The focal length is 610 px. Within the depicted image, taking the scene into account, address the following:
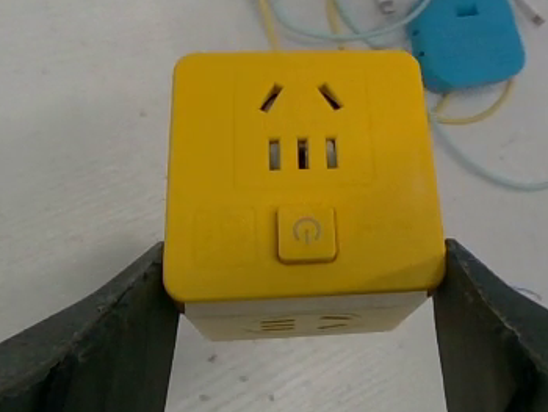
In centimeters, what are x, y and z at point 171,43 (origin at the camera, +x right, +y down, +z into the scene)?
(-4.8, -7.7, 29.1)

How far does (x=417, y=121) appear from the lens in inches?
5.38

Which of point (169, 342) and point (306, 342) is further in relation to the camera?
point (306, 342)

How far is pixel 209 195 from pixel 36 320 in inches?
5.85

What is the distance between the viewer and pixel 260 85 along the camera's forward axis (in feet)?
0.455

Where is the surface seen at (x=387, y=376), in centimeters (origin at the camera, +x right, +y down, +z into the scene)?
(5.5, 8.1, 29.6)

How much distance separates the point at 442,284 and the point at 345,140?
3.8 centimetres

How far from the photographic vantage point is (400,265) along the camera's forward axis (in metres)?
0.126

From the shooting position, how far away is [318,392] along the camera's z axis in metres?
0.283

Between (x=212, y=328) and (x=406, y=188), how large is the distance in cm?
5.7

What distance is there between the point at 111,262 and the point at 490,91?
0.783 ft

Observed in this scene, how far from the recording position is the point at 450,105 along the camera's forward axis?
13.53 inches

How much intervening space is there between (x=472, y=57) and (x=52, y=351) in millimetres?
292

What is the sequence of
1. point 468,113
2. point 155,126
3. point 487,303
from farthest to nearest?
point 468,113, point 155,126, point 487,303

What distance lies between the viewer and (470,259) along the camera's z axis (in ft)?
0.409

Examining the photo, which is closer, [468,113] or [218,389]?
[218,389]

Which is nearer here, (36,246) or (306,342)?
(36,246)

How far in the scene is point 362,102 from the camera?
0.138 meters

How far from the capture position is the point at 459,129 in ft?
1.123

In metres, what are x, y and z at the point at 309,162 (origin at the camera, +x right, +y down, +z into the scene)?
(0.008, -0.010, 0.133)

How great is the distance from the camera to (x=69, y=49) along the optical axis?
10.80 inches

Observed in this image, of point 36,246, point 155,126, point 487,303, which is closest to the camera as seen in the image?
point 487,303
